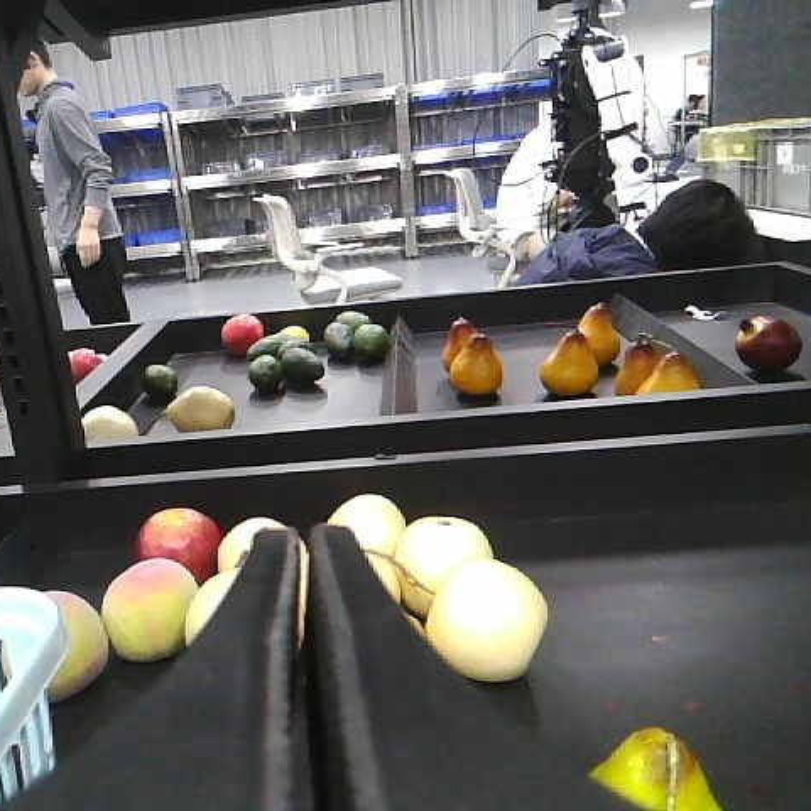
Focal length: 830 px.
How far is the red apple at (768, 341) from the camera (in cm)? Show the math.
True span ≈ 7.8 cm
Endpoints: (768, 315), (768, 372)
Apparent span = 372 − 315 = 57 px
Depth = focal length × true span ÷ apparent span = 830 × 7.8 ÷ 57 = 113.6 cm
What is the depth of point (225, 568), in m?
0.69
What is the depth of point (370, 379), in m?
1.34
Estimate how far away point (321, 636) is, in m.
0.10
